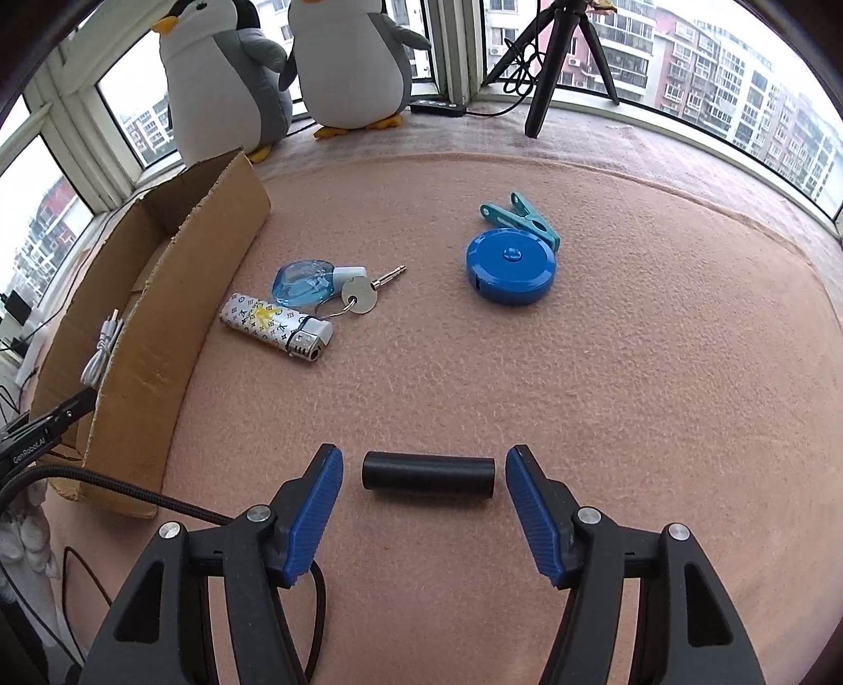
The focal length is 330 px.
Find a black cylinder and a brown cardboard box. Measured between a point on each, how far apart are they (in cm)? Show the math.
Black cylinder: pixel (417, 474), depth ≈ 12.0 cm
Brown cardboard box: pixel (165, 267), depth ≈ 13.2 cm
Difference across the image ≈ 16.9 cm
Depth difference = 13.2 − 12.0 = 1.2 cm
Distance = √(difference across the image² + depth difference²) = √(16.9² + 1.2²) = 16.9 cm
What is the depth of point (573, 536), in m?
0.068
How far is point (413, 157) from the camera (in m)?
0.245
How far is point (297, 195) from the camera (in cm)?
24.3
